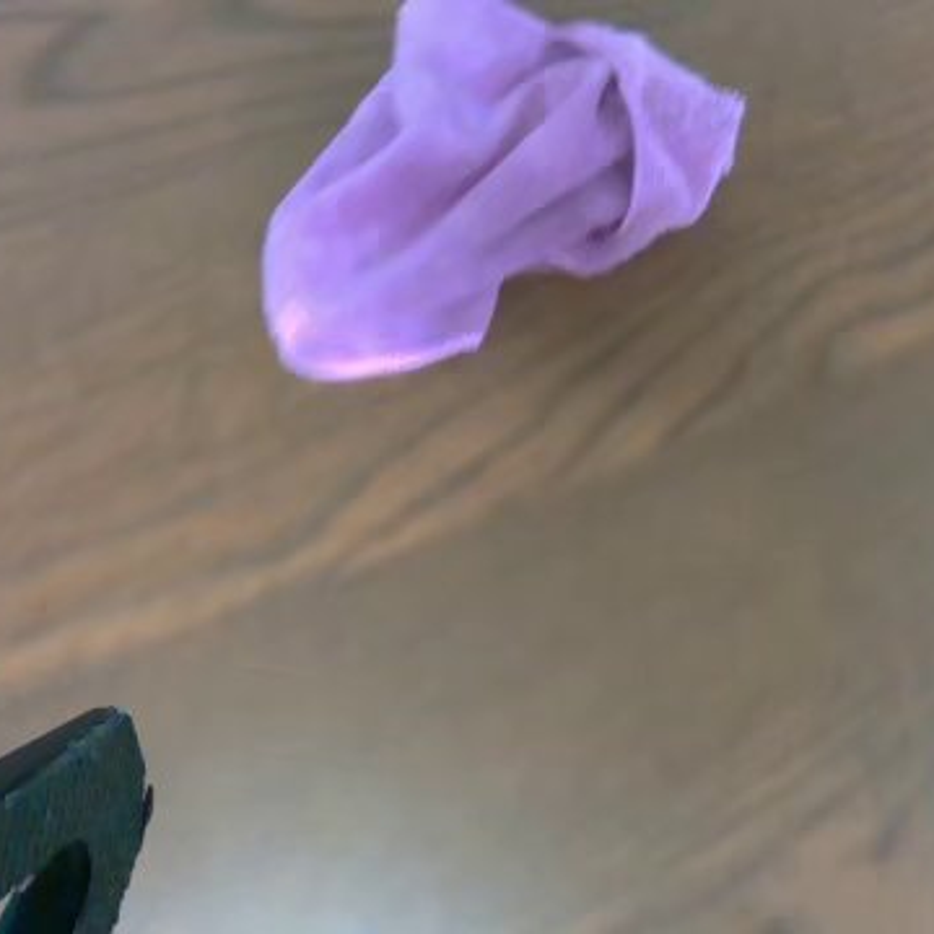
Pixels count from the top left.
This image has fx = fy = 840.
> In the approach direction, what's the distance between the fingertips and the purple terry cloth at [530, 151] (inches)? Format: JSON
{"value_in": 10.8}
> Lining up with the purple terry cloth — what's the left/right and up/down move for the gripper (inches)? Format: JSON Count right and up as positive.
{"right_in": -0.2, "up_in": 1.8}
